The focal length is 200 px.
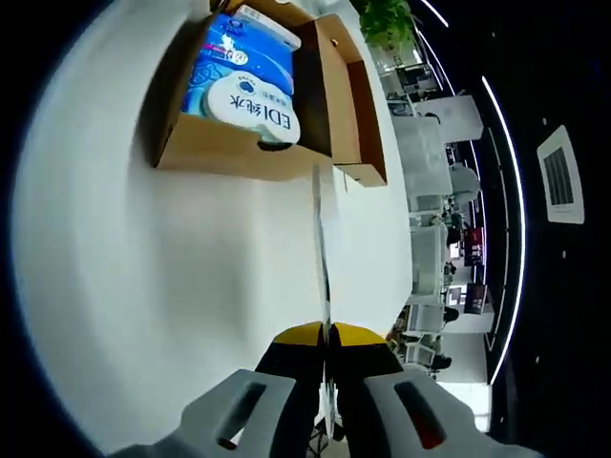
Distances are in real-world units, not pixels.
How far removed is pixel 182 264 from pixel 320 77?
10.23 inches

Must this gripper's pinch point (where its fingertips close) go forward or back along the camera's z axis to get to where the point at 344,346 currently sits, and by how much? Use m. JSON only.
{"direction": "back", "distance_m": 0.050}

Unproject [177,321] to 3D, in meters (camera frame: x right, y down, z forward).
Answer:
(-0.131, 0.081, 0.140)

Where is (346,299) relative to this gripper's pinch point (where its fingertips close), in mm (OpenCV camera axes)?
(41, 71, 244)

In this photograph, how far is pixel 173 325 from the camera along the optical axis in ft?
0.446

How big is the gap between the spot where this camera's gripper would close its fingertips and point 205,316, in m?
0.130

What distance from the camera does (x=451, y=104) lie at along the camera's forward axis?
364.6cm

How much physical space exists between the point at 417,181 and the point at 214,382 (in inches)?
42.42

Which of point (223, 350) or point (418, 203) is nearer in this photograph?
point (223, 350)

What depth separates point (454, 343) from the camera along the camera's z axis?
11.659 ft

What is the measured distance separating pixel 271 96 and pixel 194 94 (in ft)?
0.269

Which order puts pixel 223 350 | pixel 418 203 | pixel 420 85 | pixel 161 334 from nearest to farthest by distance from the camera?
1. pixel 161 334
2. pixel 223 350
3. pixel 418 203
4. pixel 420 85

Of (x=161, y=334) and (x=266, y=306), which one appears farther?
(x=266, y=306)

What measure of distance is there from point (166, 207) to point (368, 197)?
1.450ft

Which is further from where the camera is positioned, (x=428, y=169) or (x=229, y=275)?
(x=428, y=169)

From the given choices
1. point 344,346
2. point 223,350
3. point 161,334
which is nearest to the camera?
point 344,346

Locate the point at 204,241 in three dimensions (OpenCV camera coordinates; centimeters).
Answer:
(-11.0, 0.9, 17.4)

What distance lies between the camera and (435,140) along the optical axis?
2.840 ft

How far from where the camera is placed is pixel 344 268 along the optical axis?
0.373 metres

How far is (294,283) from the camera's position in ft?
0.878

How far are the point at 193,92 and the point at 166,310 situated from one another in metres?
0.188

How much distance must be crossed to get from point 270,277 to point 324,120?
192 millimetres

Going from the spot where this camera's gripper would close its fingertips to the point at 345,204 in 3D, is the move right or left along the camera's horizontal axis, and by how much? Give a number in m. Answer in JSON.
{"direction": "right", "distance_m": 0.041}

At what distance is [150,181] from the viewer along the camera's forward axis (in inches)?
5.10

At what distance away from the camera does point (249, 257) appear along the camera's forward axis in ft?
0.706

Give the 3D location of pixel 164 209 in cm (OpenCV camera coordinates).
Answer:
(-13.8, -2.1, 14.2)

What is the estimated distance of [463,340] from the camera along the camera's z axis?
3.474 meters
